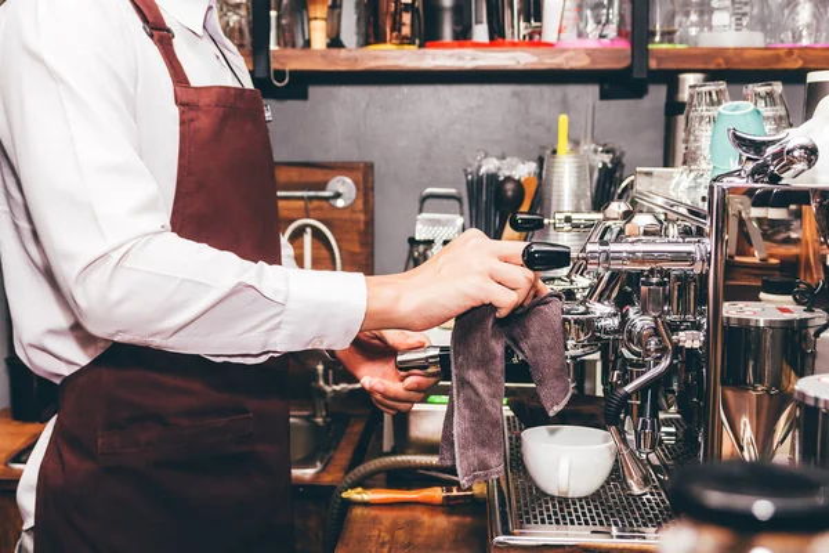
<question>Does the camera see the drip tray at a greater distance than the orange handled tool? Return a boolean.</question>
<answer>false</answer>
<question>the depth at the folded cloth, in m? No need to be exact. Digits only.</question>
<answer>1.3</answer>
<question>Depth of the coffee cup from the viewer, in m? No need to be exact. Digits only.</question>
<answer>1.3</answer>
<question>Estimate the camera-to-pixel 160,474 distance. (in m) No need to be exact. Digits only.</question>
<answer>1.5</answer>
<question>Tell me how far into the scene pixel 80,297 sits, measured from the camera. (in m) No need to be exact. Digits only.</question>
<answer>1.3</answer>
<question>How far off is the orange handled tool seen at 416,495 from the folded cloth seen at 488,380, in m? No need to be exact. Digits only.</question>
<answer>0.4</answer>
